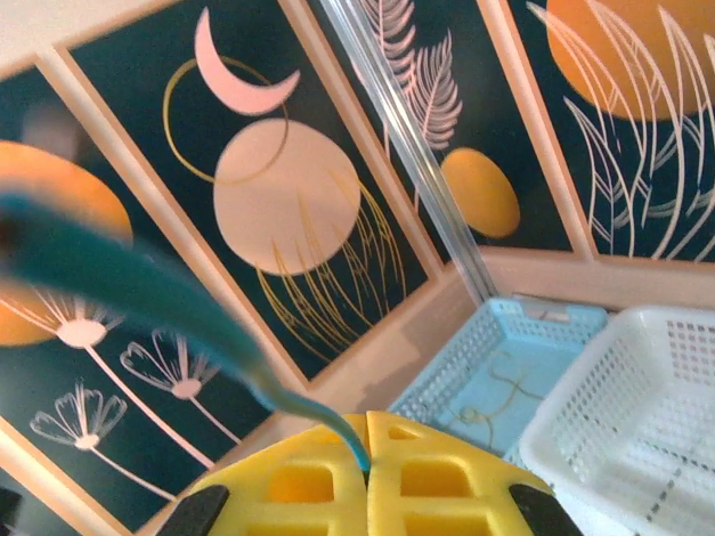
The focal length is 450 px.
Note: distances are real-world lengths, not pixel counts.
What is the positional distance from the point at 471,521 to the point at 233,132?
2.329 feet

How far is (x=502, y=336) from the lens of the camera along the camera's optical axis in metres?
0.788

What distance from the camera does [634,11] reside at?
447mm

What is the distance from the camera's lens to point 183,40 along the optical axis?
2.114 feet

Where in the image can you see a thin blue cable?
[208, 324]

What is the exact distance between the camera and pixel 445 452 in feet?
0.236

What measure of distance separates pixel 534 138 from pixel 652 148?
0.513 feet

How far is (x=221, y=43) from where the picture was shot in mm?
670

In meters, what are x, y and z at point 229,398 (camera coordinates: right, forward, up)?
(-0.209, 0.731, -0.213)

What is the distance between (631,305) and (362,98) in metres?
0.549

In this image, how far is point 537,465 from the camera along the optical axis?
0.450 meters

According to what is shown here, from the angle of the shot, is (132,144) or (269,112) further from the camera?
(269,112)

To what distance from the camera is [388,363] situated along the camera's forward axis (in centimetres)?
87.0

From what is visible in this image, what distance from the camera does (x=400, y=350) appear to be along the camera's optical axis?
34.72 inches

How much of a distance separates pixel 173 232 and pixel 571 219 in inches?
23.37

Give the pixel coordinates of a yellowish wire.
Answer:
[510, 399]

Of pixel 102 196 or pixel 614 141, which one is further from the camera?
pixel 102 196

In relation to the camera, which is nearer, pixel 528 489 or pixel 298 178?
pixel 528 489

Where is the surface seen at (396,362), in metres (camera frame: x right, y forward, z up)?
(0.076, 0.878, -0.183)
